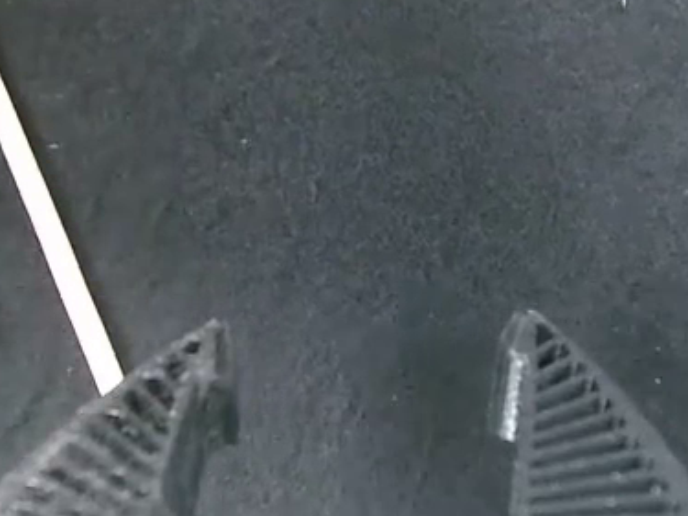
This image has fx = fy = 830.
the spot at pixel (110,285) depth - 0.186 metres
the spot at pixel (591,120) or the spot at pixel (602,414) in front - The spot at pixel (602,414)
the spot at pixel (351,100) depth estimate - 0.201 metres
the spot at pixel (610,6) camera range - 0.211 metres
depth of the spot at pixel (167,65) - 0.200 metres
